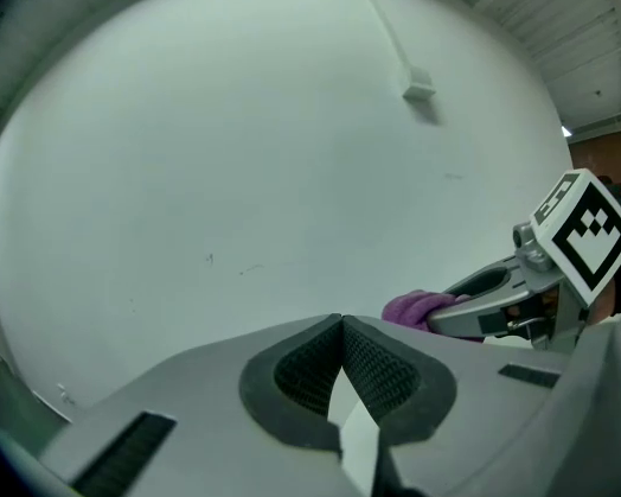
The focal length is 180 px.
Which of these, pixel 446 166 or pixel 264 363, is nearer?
pixel 264 363

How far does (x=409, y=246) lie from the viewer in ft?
1.178

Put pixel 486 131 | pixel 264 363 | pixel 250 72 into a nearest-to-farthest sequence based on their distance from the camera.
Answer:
1. pixel 264 363
2. pixel 250 72
3. pixel 486 131

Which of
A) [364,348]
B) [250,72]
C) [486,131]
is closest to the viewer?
[364,348]

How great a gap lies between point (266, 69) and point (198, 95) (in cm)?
16.4

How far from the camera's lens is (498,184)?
0.363m

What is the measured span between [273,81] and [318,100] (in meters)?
0.113

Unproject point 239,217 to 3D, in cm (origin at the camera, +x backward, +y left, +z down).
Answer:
(-33.2, 13.5, -5.6)

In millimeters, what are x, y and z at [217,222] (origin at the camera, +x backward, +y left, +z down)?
(-330, 180, -47)

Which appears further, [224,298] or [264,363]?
[224,298]

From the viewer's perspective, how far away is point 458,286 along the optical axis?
0.520 feet

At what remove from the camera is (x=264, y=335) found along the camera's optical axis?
0.084 m

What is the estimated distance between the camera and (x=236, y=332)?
354mm

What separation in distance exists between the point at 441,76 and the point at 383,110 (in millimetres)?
308

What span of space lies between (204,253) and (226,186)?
0.443 feet

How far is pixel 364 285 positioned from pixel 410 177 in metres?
0.265

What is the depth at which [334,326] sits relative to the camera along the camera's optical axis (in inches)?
3.94

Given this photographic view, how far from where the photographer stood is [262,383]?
50mm

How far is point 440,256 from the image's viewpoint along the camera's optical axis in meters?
0.368

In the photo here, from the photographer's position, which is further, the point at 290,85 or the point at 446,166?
the point at 446,166

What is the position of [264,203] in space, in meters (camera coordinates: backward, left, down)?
(-0.332, 0.088, -0.084)

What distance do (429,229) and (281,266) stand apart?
341 millimetres

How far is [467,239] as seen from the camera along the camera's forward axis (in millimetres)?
371
